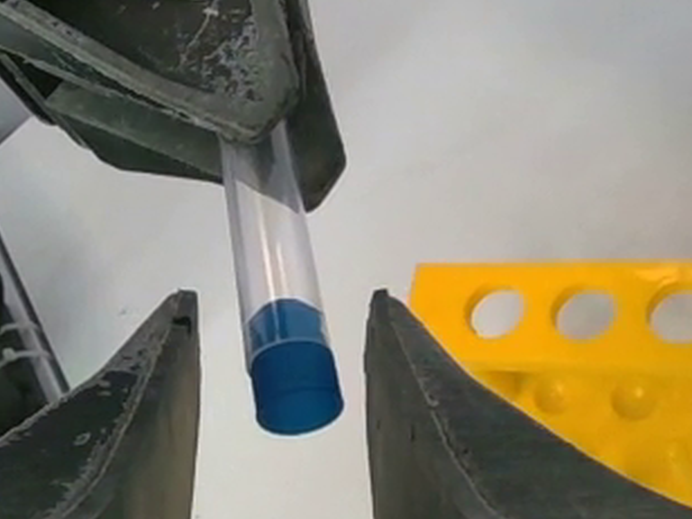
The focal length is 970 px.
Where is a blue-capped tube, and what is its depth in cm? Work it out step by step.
Pixel: (281, 311)
Edges: (238, 290), (315, 274)
Size in the image = √((315 - 238)² + (290 - 274)²) = 79 px
Actual size ≈ 1.2 cm
Depth = focal length × actual size / size in the image = 970 × 1.2 / 79 = 14.7 cm
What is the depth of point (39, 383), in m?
0.560
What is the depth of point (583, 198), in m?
0.456
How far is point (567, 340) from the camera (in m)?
0.323
